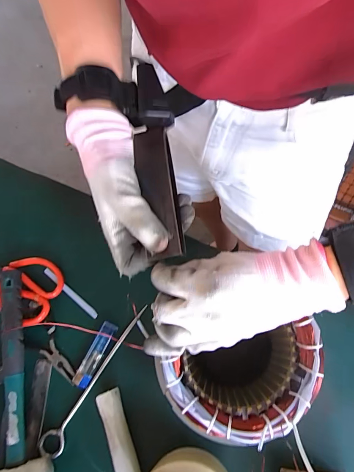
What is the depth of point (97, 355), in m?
0.413
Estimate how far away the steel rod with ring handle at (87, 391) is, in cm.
41.2
